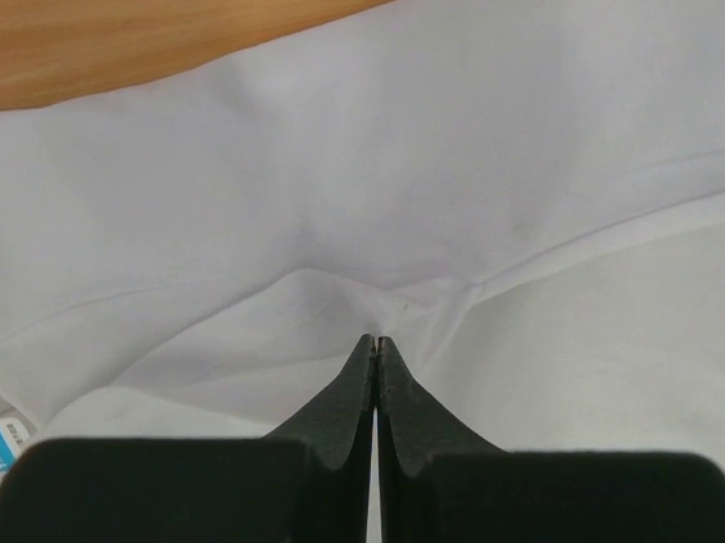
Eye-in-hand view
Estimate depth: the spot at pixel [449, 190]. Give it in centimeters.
Around 18.7 centimeters.
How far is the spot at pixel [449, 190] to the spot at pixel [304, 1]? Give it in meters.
Just about 0.085 meters.
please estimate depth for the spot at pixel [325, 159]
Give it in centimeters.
Roughly 18.7 centimeters.
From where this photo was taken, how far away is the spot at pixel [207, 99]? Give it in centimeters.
The spot at pixel [207, 99] sits about 18.6 centimeters away.
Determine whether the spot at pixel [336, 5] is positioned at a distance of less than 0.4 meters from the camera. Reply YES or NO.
YES
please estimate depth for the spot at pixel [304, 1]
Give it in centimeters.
The spot at pixel [304, 1] sits about 18.0 centimeters away.
